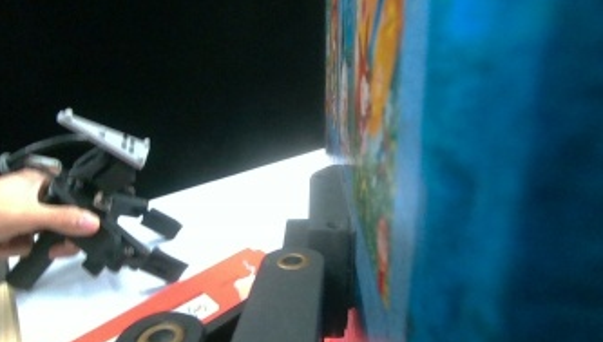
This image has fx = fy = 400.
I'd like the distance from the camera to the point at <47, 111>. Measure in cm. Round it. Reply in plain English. The estimated depth of the point at <47, 111> from the camera is 101 centimeters.
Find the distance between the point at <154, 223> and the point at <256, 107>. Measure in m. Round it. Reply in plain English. The distance from the point at <154, 223> to the point at <256, 107> is 1.00 meters.
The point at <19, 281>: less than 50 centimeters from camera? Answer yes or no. yes
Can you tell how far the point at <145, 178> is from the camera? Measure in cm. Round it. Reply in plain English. Measured from the camera, the point at <145, 178> is 122 centimeters away.
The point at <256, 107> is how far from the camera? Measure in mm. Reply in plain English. From the viewpoint of this photo, the point at <256, 107> is 1397 millimeters away.
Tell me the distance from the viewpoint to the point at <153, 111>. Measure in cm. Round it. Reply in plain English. The point at <153, 111> sits 118 centimeters from the camera.
